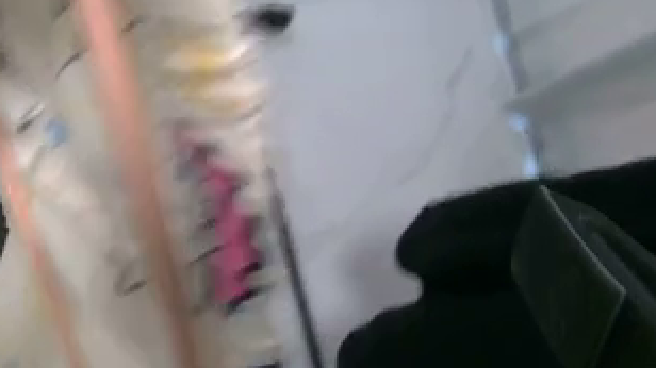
what is distance of the surface at 493,160 to the camera
Use m.
1.60m
How far are the surface at 316,3 and the surface at 452,318 from each other? Use m.
0.84m
What's the camera's distance to the surface at 542,3? Use m.
1.62m
distance camera the surface at 478,18
Use m.
1.67m
